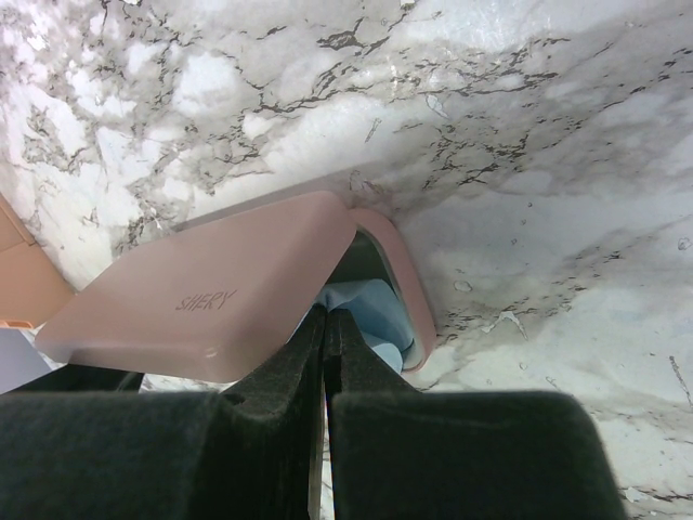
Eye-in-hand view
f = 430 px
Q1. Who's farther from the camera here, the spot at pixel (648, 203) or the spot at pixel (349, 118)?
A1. spot at pixel (349, 118)

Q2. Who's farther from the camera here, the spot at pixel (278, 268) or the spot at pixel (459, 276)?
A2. spot at pixel (459, 276)

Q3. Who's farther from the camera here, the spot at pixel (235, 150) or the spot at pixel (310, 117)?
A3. spot at pixel (235, 150)

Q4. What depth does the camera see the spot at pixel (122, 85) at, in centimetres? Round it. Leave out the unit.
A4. 20

